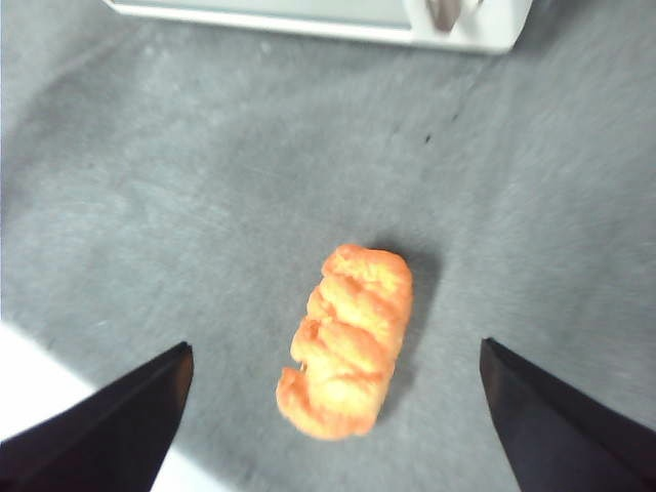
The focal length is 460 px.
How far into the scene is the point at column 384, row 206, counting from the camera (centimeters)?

30.2 cm

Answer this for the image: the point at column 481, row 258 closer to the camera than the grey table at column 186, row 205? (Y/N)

Y

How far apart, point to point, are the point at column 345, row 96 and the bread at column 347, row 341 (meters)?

0.185 m

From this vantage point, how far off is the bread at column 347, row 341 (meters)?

0.246 m

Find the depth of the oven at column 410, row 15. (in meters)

0.281 m

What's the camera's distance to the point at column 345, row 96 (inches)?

13.3 in

